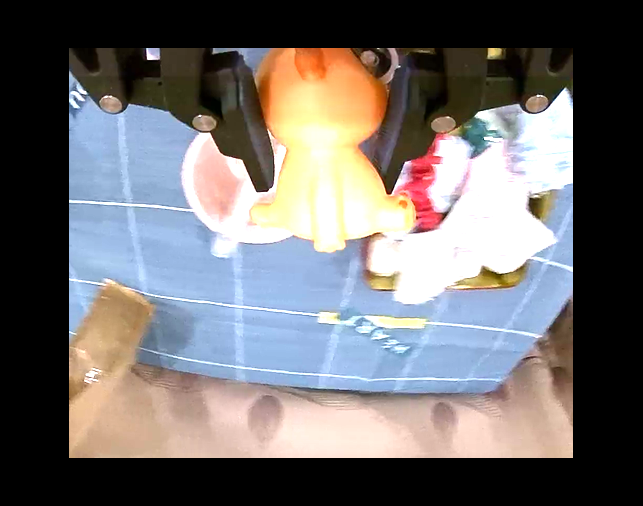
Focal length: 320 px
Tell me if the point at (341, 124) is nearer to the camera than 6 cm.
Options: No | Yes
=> No
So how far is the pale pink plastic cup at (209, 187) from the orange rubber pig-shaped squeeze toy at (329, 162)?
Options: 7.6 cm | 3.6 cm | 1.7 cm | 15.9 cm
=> 15.9 cm
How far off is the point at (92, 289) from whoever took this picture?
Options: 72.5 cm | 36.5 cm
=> 36.5 cm
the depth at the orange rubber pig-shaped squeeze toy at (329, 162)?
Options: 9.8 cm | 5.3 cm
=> 9.8 cm
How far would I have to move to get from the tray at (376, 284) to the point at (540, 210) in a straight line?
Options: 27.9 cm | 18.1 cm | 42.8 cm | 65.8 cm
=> 18.1 cm
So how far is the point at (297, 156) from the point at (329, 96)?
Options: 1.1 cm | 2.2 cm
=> 2.2 cm
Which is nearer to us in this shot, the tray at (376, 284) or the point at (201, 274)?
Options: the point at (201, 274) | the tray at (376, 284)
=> the tray at (376, 284)
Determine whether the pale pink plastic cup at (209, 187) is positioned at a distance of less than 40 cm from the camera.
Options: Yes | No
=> Yes
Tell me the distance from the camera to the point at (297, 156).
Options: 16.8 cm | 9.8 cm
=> 9.8 cm
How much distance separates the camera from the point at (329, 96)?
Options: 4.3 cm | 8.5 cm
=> 8.5 cm
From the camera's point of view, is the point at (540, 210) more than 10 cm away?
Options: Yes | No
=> Yes
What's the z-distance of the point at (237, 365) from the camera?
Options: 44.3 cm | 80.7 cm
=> 44.3 cm
